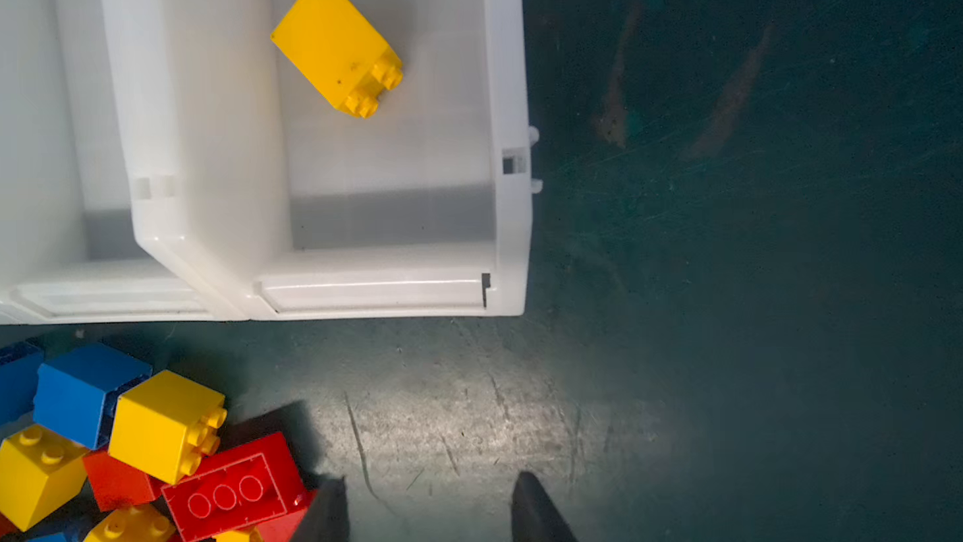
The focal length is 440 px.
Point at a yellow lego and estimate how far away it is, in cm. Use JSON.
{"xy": [336, 42], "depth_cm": 17.7}
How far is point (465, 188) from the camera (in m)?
0.207
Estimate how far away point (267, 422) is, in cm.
24.4
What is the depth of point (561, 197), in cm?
20.1
